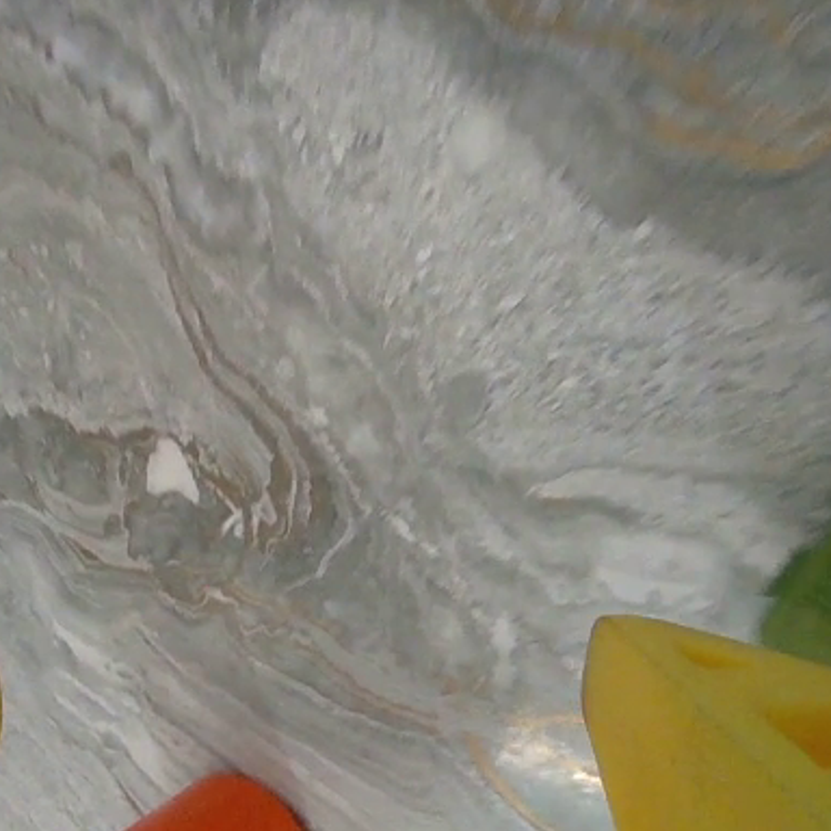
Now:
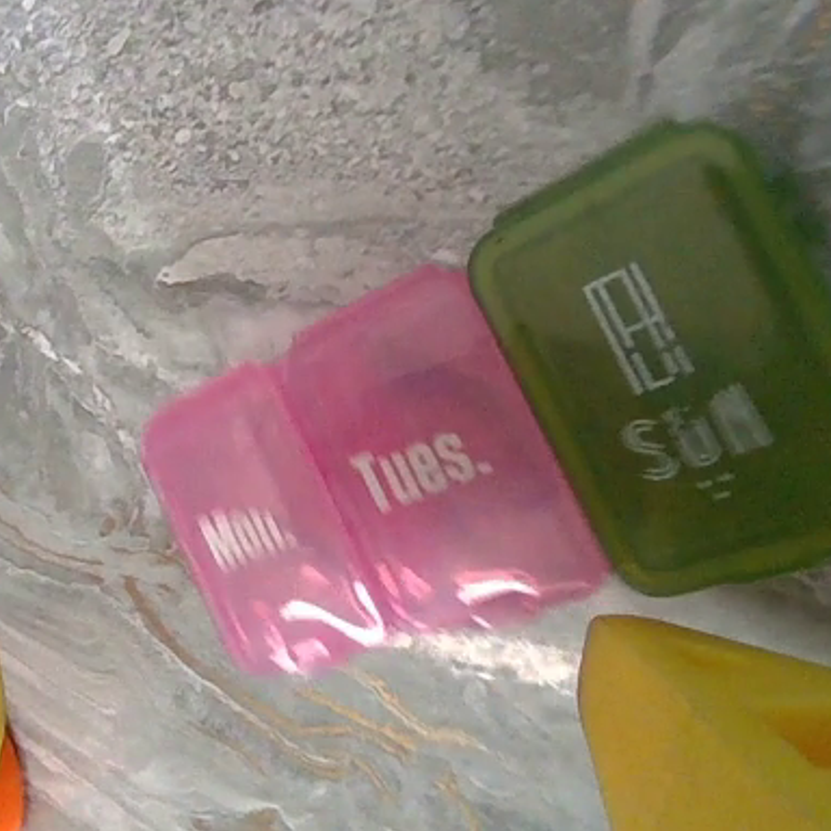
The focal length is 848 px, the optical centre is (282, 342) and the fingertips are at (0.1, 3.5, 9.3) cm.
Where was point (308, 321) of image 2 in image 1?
[681, 547]
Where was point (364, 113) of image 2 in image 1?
[753, 394]
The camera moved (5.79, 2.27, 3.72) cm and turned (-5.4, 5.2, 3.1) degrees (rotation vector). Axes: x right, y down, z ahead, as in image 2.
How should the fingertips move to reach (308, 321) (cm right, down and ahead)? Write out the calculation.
Same point in image 1: (681, 547)
Lens distortion: small
With the camera's turn undone = (681, 547) rotated by (5.4, -5.2, -3.1) degrees = (593, 440)
Parallax in x = 593 − 308 = 285 px
Pixels from centre = 593 − 282 = 311 px
Depth = (focal length × move right − pixels from centre × move ahead) ÷ parallax = (848 × 5.79 − 311 × 3.72) ÷ 285 = (4909.92 − 1156.92) ÷ 285 = 3753 ÷ 285 = 13.2 cm
Right of the camera = (x − centre x) × depth ÷ focal length = (308 − 282) × 13.2 ÷ 848 = 0.4 cm
Down from the camera = (y − centre y) × depth ÷ focal length = (321 − 342) × 13.2 ÷ 848 = -0.3 cm
From the fingertips = (right, down, depth) − fingertips = (0.4, -0.3, 13.2) − (0.1, 3.5, 9.3) = (0.3, -3.8, 3.9) cm
Would closing now pinch that exact spot? no
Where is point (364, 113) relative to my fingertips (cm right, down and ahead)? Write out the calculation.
Same point in image 1: (753, 394)
Lens distortion: small
With the camera's turn undone = (753, 394) rotated by (5.4, -5.2, -3.1) degrees = (657, 291)
Parallax in x = 657 − 364 = 293 px
Pixels from centre = 657 − 282 = 375 px
Depth = (focal length × move right − pixels from centre × move ahead) ÷ parallax = (848 × 5.79 − 375 × 3.72) ÷ 293 = (4909.92 − 1395) ÷ 293 = 3514.92 ÷ 293 = 12.0 cm
Right of the camera = (x − centre x) × depth ÷ focal length = (364 − 282) × 12.0 ÷ 848 = 1.2 cm
Down from the camera = (y − centre y) × depth ÷ focal length = (113 − 342) × 12.0 ÷ 848 = -3.2 cm
From the fingertips = (right, down, depth) − fingertips = (1.2, -3.2, 12.0) − (0.1, 3.5, 9.3) = (1.1, -6.7, 2.7) cm
Would closing now pinch that exact spot? no
